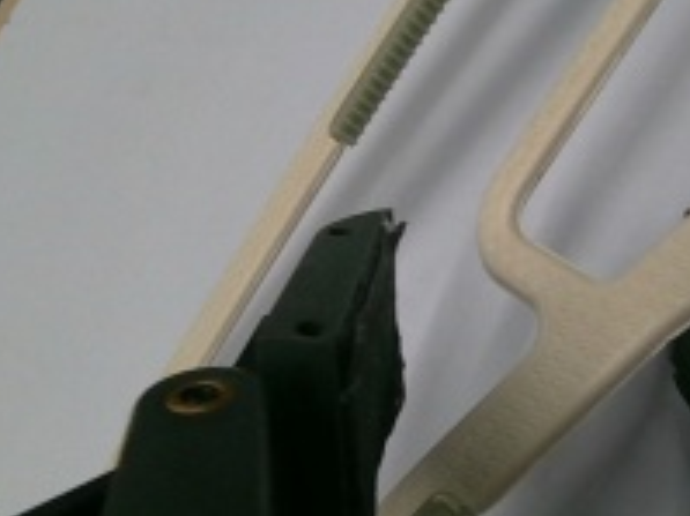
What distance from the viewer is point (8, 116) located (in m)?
0.32

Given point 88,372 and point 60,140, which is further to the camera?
point 60,140

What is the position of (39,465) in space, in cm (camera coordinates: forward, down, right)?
(20.1, 5.1, -7.3)

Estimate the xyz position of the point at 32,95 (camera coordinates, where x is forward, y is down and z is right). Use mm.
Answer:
(309, -61, -113)

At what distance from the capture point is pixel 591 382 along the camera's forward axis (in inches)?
2.92

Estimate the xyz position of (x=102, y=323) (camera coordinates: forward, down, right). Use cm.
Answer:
(21.1, 1.7, -6.1)

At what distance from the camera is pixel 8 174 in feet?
0.95

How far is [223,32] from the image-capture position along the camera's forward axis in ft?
0.78

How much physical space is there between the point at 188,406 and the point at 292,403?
1.0 cm

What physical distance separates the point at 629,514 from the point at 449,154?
0.08m

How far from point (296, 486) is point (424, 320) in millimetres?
63

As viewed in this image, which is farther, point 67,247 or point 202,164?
point 67,247

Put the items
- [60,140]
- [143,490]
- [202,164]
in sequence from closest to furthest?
[143,490]
[202,164]
[60,140]

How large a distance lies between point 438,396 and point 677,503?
0.04 m

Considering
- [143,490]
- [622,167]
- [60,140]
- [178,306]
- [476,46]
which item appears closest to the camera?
[143,490]

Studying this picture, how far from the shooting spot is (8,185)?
0.942 ft

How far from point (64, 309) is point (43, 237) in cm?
3.7

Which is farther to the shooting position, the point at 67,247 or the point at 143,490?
the point at 67,247

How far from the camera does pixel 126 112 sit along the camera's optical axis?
0.26m

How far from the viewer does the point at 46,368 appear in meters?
0.22

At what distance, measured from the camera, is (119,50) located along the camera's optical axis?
279 mm

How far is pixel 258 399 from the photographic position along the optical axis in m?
0.07

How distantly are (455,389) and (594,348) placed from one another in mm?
55
